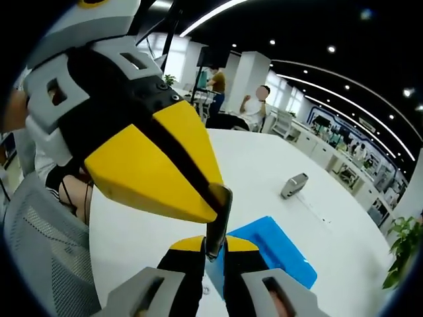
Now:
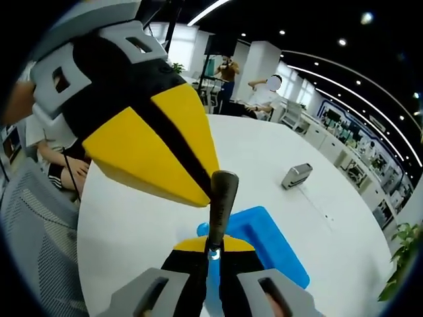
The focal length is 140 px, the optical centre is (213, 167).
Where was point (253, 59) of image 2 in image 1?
[243, 70]
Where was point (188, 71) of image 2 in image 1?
[180, 83]
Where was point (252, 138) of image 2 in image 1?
[249, 151]
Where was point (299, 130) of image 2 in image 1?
[290, 138]
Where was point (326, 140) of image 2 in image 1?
[317, 147]
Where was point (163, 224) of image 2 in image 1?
[179, 239]
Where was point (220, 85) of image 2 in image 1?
[212, 97]
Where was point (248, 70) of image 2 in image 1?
[238, 81]
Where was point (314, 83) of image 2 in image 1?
[303, 90]
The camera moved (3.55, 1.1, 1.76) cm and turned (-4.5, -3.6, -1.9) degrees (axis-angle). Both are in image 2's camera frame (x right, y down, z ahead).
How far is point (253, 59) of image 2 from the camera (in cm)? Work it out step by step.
Same point in image 1: (243, 70)
Lens distortion: too large to triangulate
Depth ≈ 254.6 cm
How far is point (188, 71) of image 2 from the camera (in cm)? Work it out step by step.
Same point in image 1: (180, 83)
Lens distortion: too large to triangulate
Depth ≈ 323.3 cm
